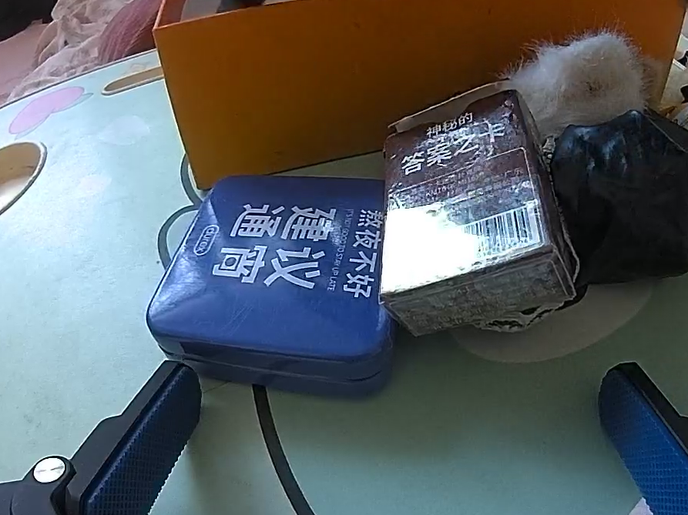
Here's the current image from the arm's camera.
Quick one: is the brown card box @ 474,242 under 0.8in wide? Nope.
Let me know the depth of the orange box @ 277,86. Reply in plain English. The camera sees the orange box @ 277,86 at a depth of 15.9cm.
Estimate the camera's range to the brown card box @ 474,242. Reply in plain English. The brown card box @ 474,242 appears at a camera distance of 10.2cm.
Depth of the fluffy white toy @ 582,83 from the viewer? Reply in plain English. The fluffy white toy @ 582,83 has a depth from the camera of 13.7cm.
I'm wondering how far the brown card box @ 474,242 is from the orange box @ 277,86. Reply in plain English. The vector from the orange box @ 277,86 to the brown card box @ 474,242 has a length of 9.8cm.
